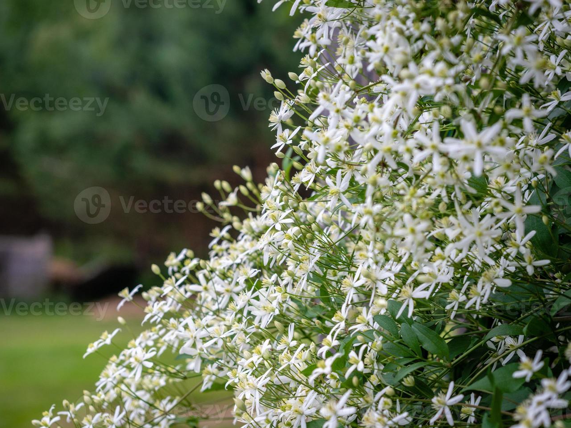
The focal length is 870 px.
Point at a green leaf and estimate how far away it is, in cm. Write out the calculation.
Pixel: (499, 380)
Opposite edges: (465, 389), (523, 379)
Span in pixels = √((523 - 465)² + (389 - 379)²) = 59 px
Actual span ≈ 3.9 cm
Distance = focal length · actual span / span in pixels = 870 · 3.9 / 59 = 57.5 cm
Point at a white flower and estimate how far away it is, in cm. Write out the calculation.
Pixel: (444, 404)
Opposite edges: (433, 423), (454, 383)
Span in pixels = √((454 - 433)² + (423 - 383)²) = 45 px
Actual span ≈ 3.1 cm
Distance = focal length · actual span / span in pixels = 870 · 3.1 / 45 = 59.9 cm
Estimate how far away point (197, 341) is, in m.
0.66
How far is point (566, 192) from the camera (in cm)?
59.9
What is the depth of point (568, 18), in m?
0.60
